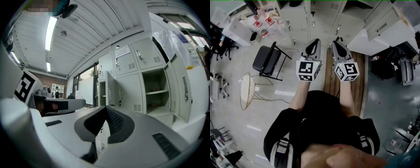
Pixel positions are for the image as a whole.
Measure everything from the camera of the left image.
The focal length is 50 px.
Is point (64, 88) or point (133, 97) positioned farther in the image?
point (64, 88)

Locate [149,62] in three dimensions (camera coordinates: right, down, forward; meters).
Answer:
(0.461, -0.206, 0.398)

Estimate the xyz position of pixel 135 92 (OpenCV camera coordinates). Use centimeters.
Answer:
(30.4, 10.4, 45.0)

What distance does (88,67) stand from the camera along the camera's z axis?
2.598 metres

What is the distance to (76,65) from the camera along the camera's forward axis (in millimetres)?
2797

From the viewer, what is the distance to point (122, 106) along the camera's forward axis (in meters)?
0.502

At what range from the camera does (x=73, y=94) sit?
349.8 centimetres

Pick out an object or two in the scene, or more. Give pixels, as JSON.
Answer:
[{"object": "open door", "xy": [182, 90]}]

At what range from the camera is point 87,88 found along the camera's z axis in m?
2.294

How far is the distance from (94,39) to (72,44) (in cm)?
88.0

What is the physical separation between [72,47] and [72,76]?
2.861 metres

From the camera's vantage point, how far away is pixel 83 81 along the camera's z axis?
8.834 feet

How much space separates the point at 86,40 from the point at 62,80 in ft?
14.063

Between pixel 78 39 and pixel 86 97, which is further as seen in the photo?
pixel 86 97

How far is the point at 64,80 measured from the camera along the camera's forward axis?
3.838 meters

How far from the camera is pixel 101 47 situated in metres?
1.572

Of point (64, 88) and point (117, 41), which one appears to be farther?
point (64, 88)

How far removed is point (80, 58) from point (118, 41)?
1962 mm
